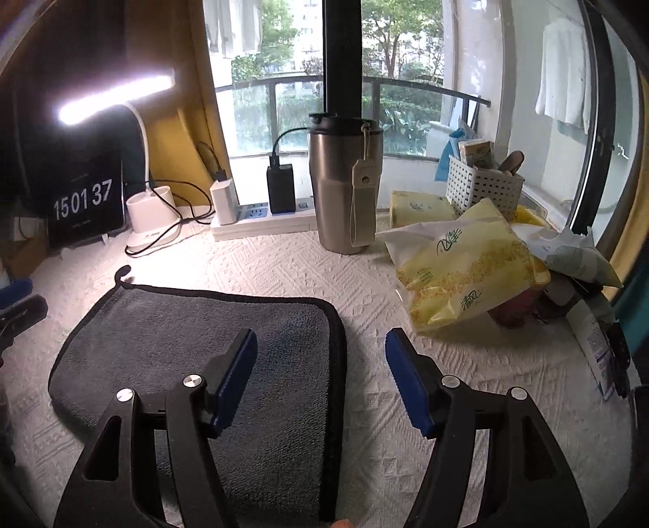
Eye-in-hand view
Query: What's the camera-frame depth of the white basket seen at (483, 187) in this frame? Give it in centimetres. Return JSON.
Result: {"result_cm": 27}
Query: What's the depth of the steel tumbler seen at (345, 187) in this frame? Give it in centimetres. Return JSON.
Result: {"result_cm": 26}
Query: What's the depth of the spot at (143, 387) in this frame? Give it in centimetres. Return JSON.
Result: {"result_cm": 15}
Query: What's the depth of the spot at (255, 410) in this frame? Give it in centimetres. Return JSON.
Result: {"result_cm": 14}
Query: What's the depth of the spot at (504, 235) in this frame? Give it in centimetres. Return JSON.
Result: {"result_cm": 15}
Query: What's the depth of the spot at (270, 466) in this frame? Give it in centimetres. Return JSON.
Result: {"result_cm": 11}
